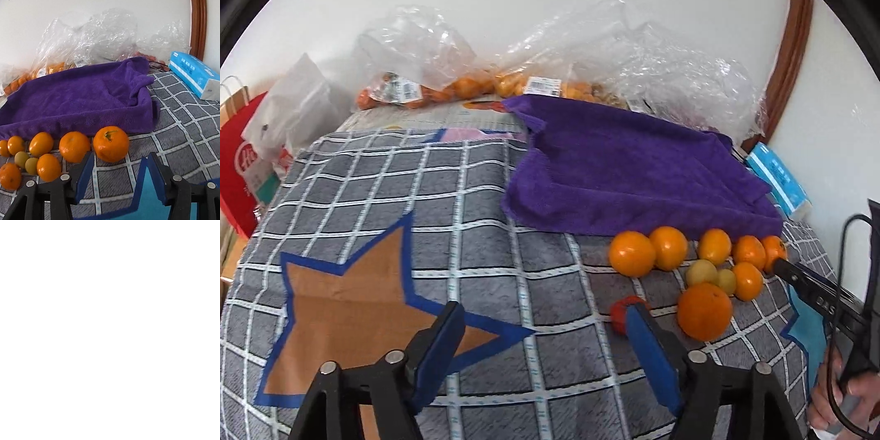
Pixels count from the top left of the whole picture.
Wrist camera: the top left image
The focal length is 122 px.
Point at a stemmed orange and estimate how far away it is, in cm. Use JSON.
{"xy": [111, 144], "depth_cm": 12.5}
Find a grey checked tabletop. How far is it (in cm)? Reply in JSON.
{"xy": [207, 127], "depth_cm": 16.0}
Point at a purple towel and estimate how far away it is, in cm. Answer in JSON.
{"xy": [78, 105], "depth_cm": 21.7}
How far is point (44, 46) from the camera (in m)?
0.31
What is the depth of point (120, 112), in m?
0.15
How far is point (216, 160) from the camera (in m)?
0.12
